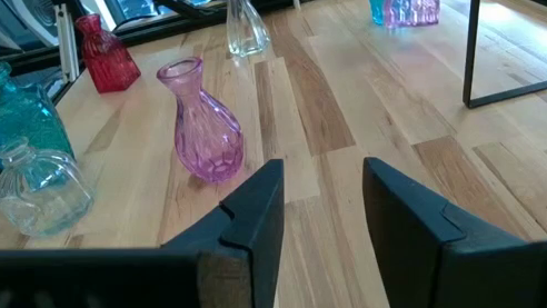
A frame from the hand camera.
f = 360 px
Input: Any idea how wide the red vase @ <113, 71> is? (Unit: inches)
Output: around 2.4 in
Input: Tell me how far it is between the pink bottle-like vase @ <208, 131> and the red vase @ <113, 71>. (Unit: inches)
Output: around 12.5 in
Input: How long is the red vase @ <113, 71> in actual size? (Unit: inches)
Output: around 4.5 in
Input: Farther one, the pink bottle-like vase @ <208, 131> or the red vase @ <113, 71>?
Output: the red vase
